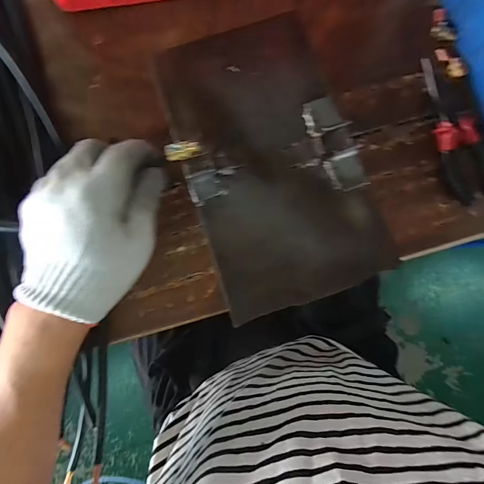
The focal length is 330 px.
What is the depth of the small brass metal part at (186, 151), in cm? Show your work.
Opposite edges: (164, 154), (202, 147)
Physical size ~ 3.1 cm
Apparent size = sqrt((202 - 164)**2 + (154 - 147)**2) = 39 px
Depth = focal length * physical size / apparent size = 330 * 3.1 / 39 = 26.2 cm
